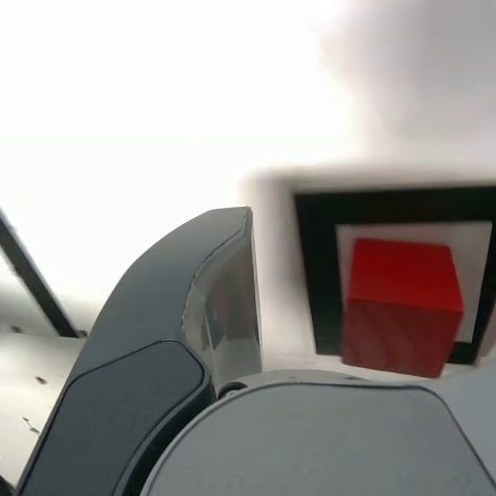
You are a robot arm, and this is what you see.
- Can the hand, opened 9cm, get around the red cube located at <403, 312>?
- Yes
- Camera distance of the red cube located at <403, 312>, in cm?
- 14.9cm
